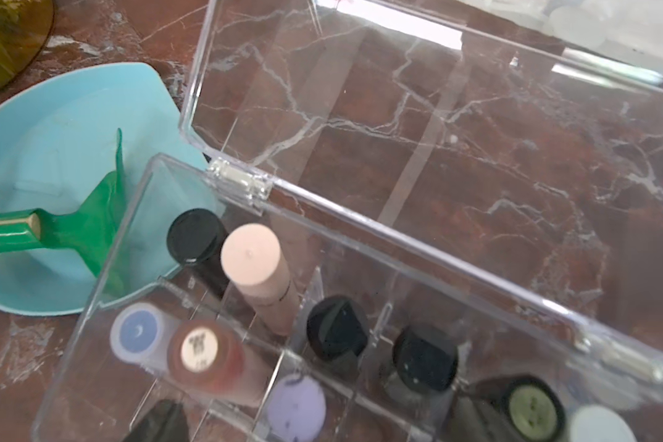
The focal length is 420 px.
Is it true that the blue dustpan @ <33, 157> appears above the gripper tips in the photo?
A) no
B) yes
B
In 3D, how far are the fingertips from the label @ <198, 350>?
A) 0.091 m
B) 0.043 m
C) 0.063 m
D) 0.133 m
B
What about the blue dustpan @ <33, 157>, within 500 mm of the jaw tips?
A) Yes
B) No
A
